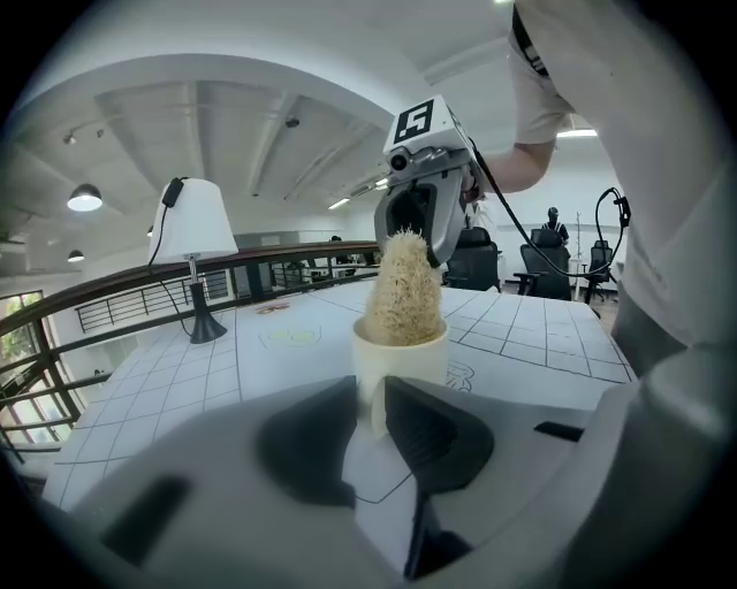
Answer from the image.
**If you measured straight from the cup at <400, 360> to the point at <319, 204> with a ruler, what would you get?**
7.32 meters

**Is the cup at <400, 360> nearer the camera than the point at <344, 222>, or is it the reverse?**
The closer one is the cup at <400, 360>.

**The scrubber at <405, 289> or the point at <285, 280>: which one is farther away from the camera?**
The farther one is the point at <285, 280>.

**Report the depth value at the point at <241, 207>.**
I'd say 4.48 meters.

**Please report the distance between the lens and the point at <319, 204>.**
Its depth is about 6.22 meters.

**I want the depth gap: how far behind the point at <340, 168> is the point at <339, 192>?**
1.58 meters more distance.

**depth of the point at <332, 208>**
Looks like 6.48 meters.

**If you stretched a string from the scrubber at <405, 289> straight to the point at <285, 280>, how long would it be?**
That's roughly 5.37 meters.

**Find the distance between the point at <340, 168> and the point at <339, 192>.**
Roughly 1.62 meters in a straight line.

